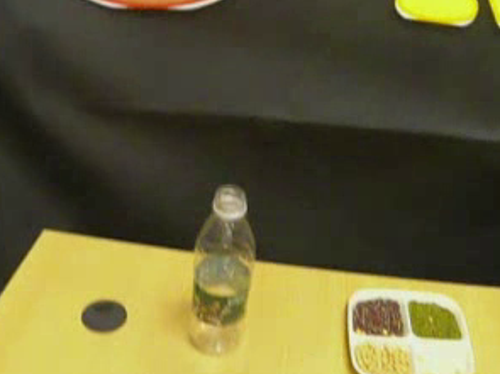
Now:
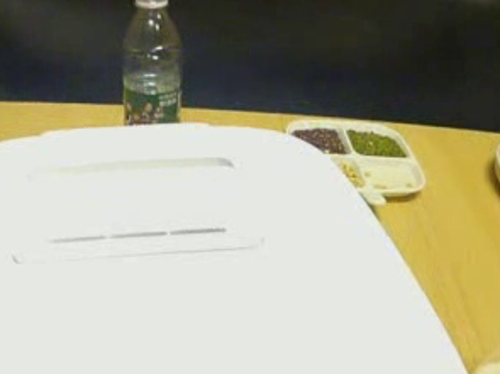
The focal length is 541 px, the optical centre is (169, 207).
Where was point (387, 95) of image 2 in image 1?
[455, 251]
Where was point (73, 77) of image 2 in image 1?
[147, 217]
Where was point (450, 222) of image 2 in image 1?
out of view
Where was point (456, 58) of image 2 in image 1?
out of view
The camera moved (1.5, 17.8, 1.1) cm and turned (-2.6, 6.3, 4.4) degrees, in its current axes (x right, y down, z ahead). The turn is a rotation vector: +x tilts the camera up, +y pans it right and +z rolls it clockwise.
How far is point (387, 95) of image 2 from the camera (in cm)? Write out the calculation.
In image 1: (455, 251)
Lens distortion: too large to triangulate
Estimated depth ≈ 75.5 cm
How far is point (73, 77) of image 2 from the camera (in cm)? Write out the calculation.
In image 1: (147, 217)
Lens distortion: too large to triangulate
Estimated depth ≈ 73.7 cm
